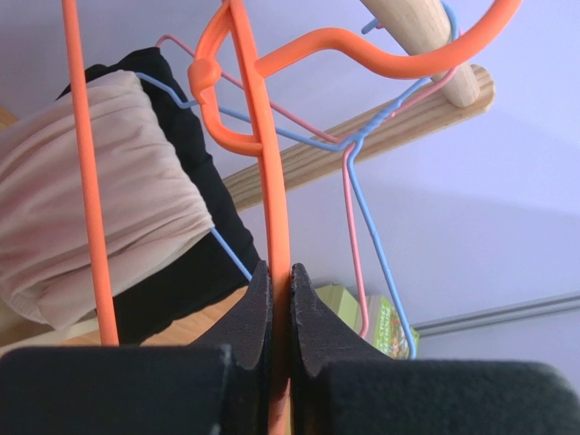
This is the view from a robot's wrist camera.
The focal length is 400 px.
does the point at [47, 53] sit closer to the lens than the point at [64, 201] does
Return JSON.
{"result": false}
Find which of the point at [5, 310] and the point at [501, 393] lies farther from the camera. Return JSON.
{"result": "point at [5, 310]"}
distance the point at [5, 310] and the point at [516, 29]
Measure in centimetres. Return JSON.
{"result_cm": 70.3}
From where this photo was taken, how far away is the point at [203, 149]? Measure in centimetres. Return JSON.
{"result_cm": 36.3}
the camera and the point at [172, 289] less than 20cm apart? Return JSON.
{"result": false}
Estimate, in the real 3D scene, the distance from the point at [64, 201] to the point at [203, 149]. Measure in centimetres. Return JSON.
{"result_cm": 12.8}
